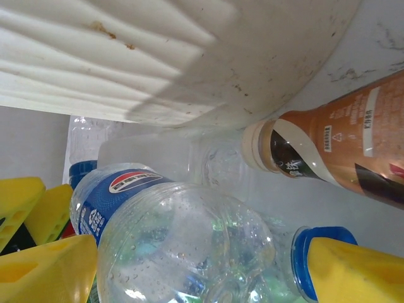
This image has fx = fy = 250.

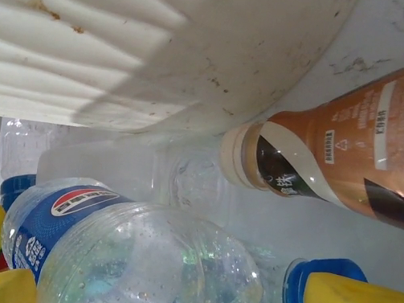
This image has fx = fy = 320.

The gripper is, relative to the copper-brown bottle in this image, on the left.
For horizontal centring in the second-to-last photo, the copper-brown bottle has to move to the left.
